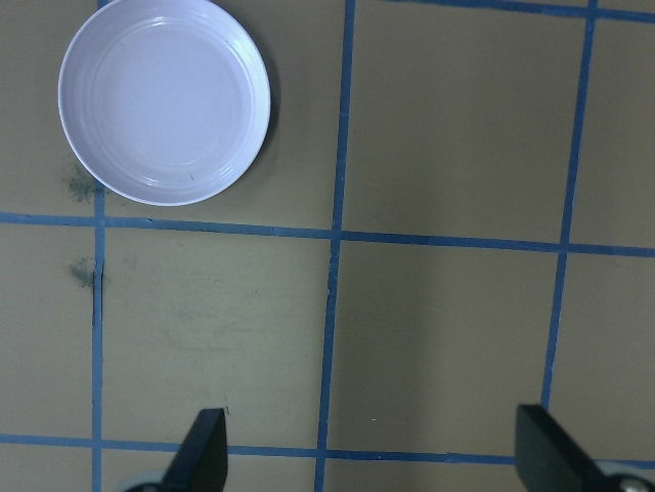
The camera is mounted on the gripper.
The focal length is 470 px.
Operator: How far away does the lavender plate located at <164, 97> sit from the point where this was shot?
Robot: 46.7 centimeters.
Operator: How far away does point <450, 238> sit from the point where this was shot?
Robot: 49.4 centimeters.
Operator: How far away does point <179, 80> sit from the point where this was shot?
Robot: 46.6 centimeters.
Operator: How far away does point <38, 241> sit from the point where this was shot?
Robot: 48.1 centimeters.
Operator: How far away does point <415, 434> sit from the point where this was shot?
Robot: 51.5 centimeters.
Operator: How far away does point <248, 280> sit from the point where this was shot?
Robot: 49.2 centimeters.
